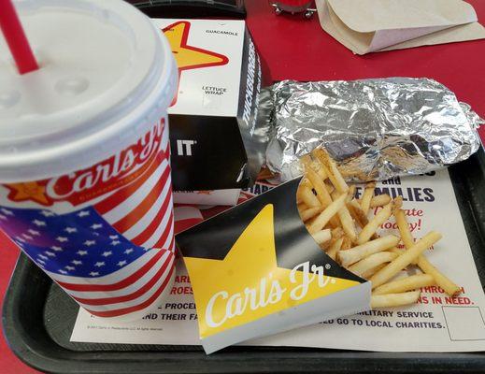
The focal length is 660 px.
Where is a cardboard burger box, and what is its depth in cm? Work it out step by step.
Pixel: (215, 105)
Opposite edges: (211, 21), (217, 189)
Apparent size = √((217 - 211)² + (189 - 21)²) = 168 px
True size ≈ 12.2 cm
Depth = focal length × true size / apparent size = 660 × 12.2 / 168 = 47.9 cm
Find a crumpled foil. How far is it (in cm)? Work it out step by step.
Pixel: (371, 126)
Opposite edges: (274, 126), (483, 122)
Apparent size = √((483 - 274)² + (126 - 122)²) = 209 px
True size ≈ 16.4 cm
Depth = focal length × true size / apparent size = 660 × 16.4 / 209 = 51.8 cm
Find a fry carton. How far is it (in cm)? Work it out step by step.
Pixel: (264, 272)
Opposite edges: (184, 261), (369, 287)
Apparent size = √((369 - 184)² + (287 - 261)²) = 187 px
True size ≈ 12.3 cm
Depth = focal length × true size / apparent size = 660 × 12.3 / 187 = 43.4 cm
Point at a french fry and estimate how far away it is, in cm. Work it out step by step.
Pixel: (422, 258)
Opposite edges: (394, 209), (453, 295)
Apparent size = √((453 - 394)² + (295 - 209)²) = 104 px
True size ≈ 7.3 cm
Depth = focal length × true size / apparent size = 660 × 7.3 / 104 = 46.3 cm
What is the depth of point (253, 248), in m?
0.447
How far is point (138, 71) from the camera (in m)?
0.330
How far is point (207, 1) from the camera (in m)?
0.657
